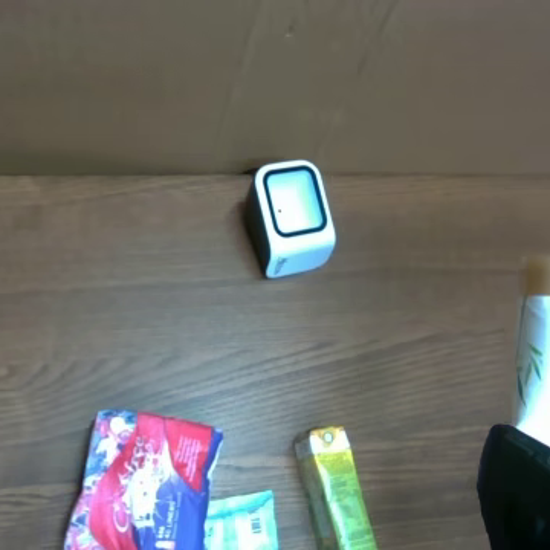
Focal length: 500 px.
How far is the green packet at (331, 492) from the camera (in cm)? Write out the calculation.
True span ≈ 5.4 cm
Edge pixels: (309, 498), (359, 485)
Span in the image = √((359 - 309)² + (498 - 485)²) = 52 px
Distance from the camera = focal length · true span / span in the image = 500 · 5.4 / 52 = 51.9 cm
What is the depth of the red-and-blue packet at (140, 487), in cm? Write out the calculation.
True span ≈ 11.8 cm
Edge pixels: (82, 477), (208, 499)
Span in the image = √((208 - 82)² + (499 - 477)²) = 128 px
Distance from the camera = focal length · true span / span in the image = 500 · 11.8 / 128 = 46.1 cm
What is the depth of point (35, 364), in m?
0.54
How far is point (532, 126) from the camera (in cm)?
70.6
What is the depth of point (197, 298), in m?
0.61
